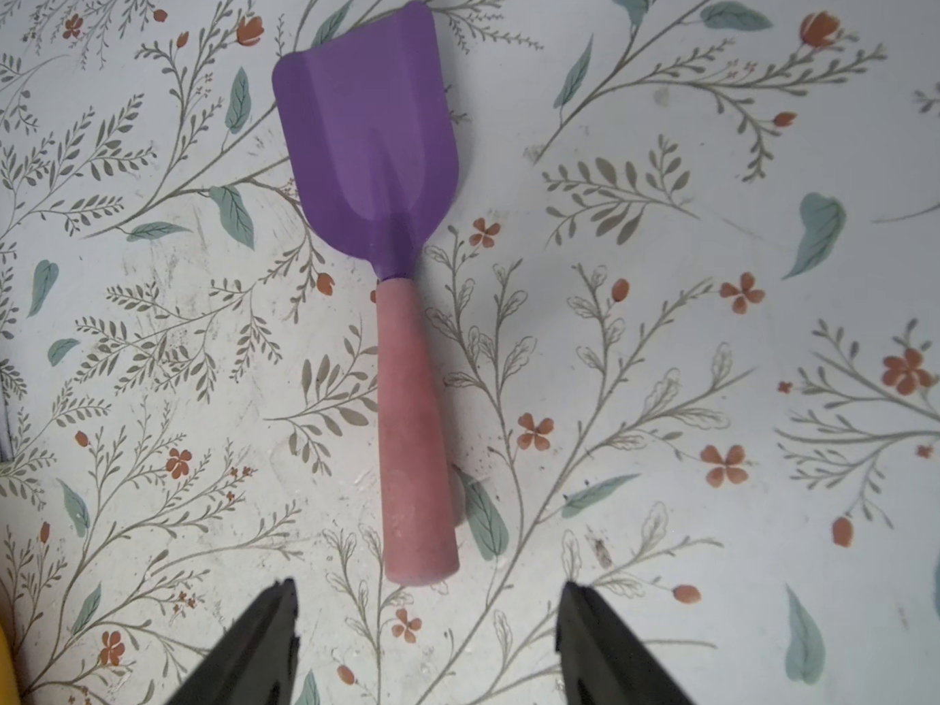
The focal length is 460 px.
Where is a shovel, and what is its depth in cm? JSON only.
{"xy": [359, 90], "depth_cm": 18.9}
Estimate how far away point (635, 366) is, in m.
0.165
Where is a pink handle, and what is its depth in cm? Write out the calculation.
Position in the image: (414, 462)
Opposite edges: (379, 434), (441, 428)
Size in pixels = sqrt((441 - 379)^2 + (434 - 428)^2) = 62 px
Real size: about 2.2 cm
Distance = focal length * real size / size in pixels = 460 * 2.2 / 62 = 16.3 cm
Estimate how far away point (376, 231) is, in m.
0.194
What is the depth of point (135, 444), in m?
0.228
